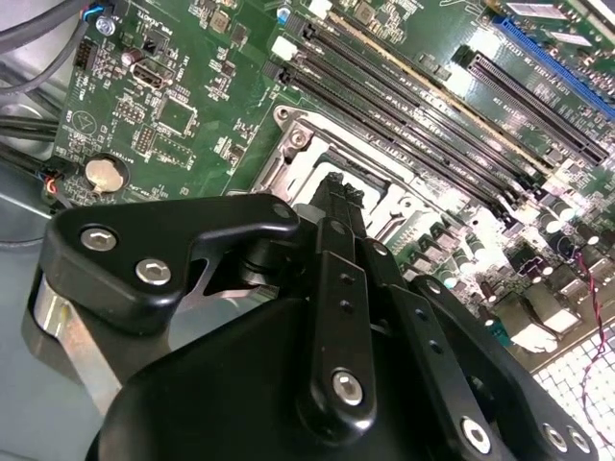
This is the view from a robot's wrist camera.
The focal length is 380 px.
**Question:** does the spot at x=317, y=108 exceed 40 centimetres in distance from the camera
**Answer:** No.

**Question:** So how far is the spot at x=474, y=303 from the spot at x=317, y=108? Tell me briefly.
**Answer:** The distance from the spot at x=474, y=303 to the spot at x=317, y=108 is 16.7 centimetres.

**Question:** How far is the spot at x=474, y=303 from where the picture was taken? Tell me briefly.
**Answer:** Relative to the camera, the spot at x=474, y=303 sits at a depth of 25.3 centimetres.

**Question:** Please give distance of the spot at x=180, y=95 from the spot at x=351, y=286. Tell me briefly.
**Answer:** Straight-line distance, the spot at x=180, y=95 to the spot at x=351, y=286: 14.4 centimetres.

